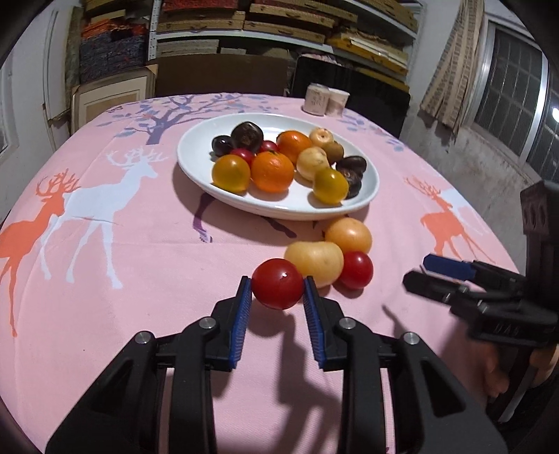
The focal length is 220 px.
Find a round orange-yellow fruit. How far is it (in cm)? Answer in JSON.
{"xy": [348, 234], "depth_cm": 17.3}
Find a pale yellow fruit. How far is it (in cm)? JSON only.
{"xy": [314, 262], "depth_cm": 14.0}
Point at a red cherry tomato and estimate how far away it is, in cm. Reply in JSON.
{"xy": [278, 283], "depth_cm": 11.1}
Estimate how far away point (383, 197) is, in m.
0.281
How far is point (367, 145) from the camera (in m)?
0.432
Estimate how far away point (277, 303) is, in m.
0.112
